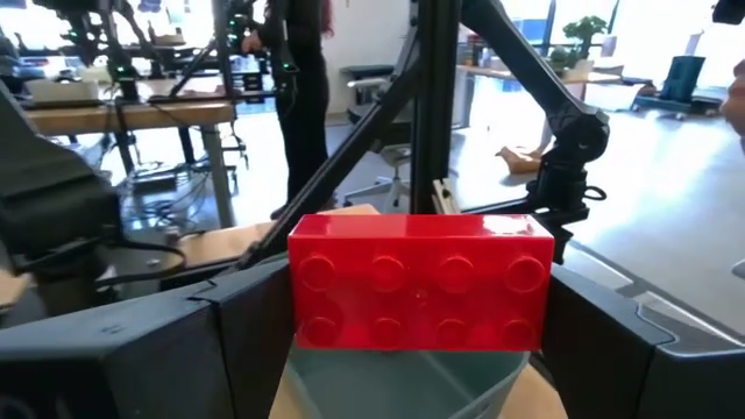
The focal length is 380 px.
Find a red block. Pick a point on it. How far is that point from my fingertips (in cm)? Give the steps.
Where the fingertips would meet: at (411, 278), depth ≈ 11.0 cm
Red block: at (412, 281), depth ≈ 9.4 cm
Ahead = object depth − fingertip depth = 9.4 − 11.0 = -1.6 cm
Right of the fingertips ≈ -0.1 cm
Down from the fingertips ≈ -0.2 cm
Distance = √(ahead² + right² + down²) = √((-1.6)² + (-0.1)² + (-0.2)²) = 1.6 cm
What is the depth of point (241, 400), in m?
0.07
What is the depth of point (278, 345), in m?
0.09
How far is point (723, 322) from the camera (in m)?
1.50
